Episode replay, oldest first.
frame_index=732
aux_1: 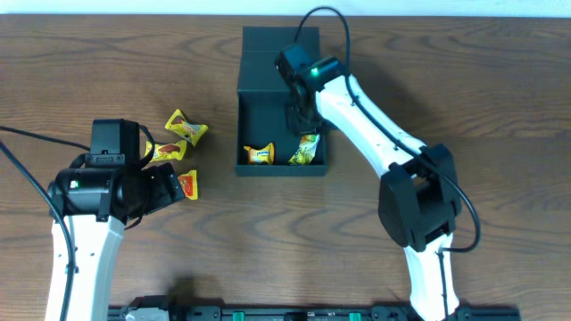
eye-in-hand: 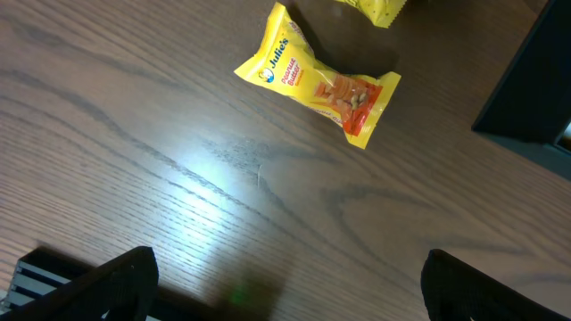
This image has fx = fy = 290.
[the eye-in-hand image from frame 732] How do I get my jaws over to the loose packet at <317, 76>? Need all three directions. 2.3 cm right, 3.5 cm up and 14.6 cm forward in the gripper frame.
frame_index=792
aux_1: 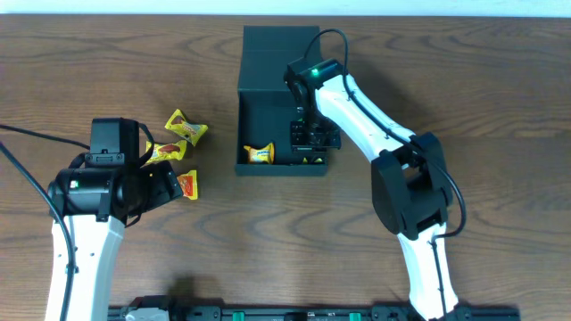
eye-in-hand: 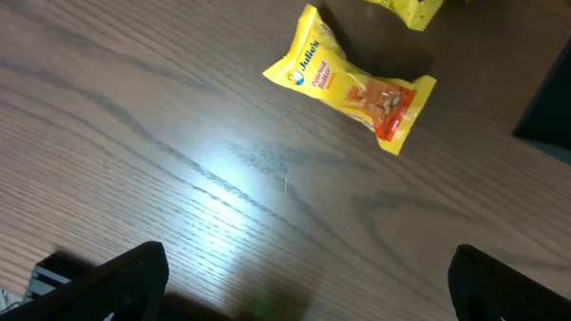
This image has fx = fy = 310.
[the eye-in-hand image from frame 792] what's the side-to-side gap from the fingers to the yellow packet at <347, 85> 3.0 cm right.
